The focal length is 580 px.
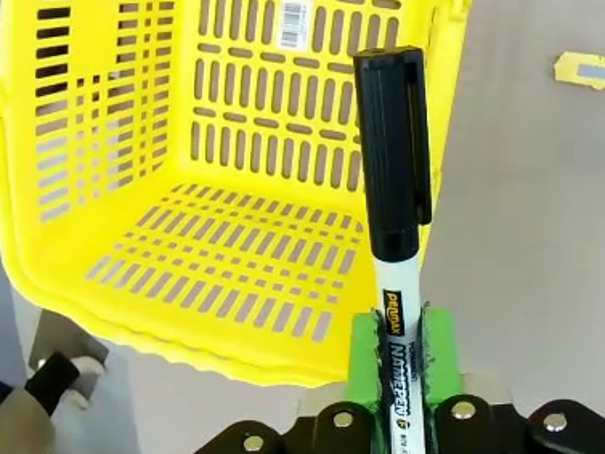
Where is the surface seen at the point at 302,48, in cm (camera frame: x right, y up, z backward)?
(-0.1, 13.4, -42.6)

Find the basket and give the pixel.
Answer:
[98, 124]

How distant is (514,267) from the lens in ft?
1.501

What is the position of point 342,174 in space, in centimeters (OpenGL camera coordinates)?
(3.2, 4.2, -46.0)

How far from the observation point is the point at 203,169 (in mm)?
489

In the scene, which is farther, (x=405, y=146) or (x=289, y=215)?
(x=289, y=215)

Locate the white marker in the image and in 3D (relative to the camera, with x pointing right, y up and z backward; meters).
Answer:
(397,263), at (0.022, -0.009, -0.132)

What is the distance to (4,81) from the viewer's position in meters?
0.301

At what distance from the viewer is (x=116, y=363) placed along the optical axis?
5.949 feet

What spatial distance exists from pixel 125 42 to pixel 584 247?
0.392 meters

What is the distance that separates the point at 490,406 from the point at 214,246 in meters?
0.320

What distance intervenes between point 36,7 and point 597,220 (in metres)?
0.430

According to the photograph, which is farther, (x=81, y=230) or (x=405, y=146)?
(x=81, y=230)

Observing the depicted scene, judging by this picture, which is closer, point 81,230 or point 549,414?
point 549,414

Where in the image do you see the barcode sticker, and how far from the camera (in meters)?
[292, 24], 0.421 meters

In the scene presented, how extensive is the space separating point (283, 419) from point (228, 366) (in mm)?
291

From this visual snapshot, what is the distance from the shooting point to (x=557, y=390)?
49.3 cm

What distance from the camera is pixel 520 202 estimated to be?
43.5cm

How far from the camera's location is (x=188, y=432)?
0.639 m

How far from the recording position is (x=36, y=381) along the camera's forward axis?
1730 mm
